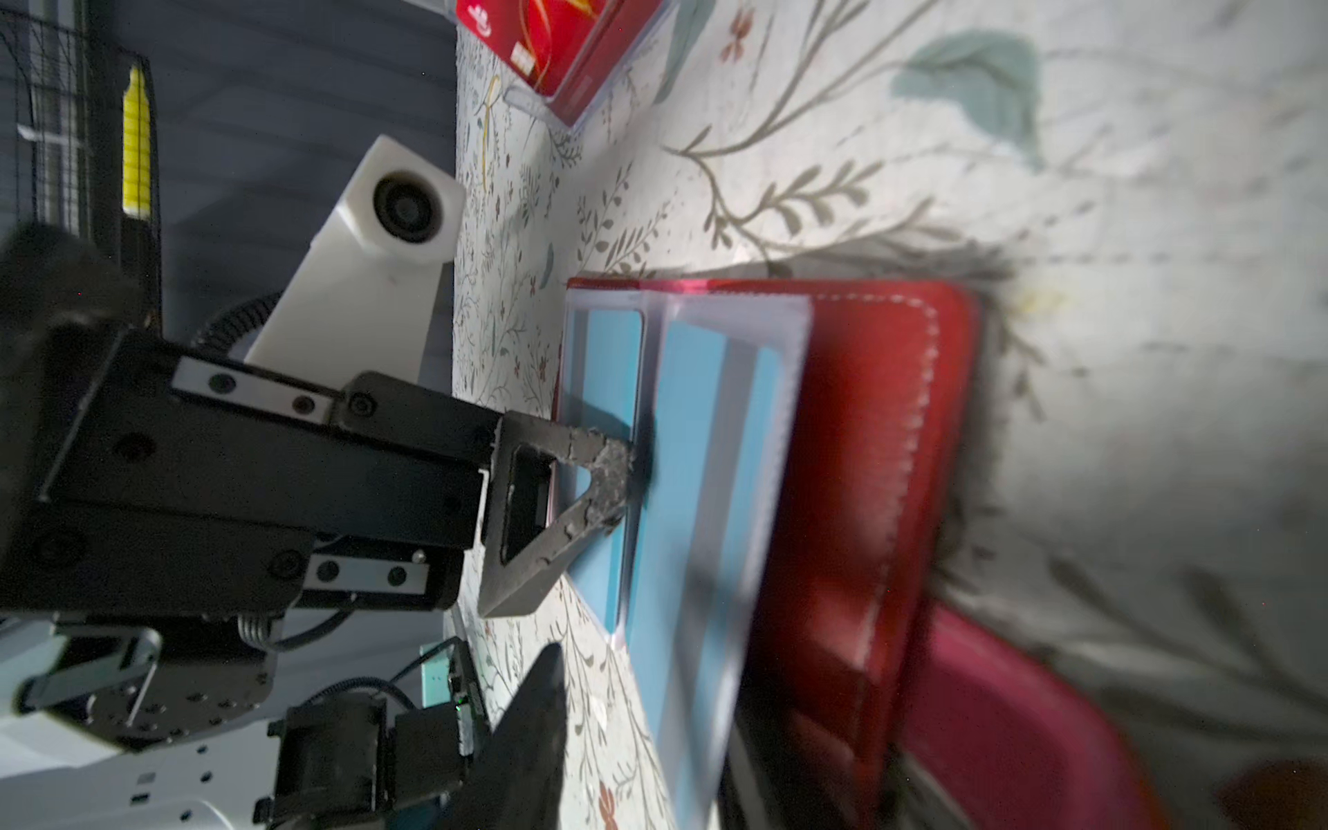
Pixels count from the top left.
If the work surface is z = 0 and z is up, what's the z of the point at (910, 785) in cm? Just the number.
0.0
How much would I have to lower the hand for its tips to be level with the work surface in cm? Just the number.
2.5
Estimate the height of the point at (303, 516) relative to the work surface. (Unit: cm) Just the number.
9.2
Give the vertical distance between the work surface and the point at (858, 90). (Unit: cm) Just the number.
0.0
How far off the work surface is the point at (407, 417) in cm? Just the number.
6.5
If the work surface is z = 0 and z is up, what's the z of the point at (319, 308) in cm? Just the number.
9.0
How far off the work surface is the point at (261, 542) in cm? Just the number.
9.8
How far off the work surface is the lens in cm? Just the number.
6.8
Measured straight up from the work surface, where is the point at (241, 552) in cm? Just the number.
10.2
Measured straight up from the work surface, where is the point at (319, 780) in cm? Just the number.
11.3
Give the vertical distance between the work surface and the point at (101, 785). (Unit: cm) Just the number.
21.9
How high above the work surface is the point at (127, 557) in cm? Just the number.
12.1
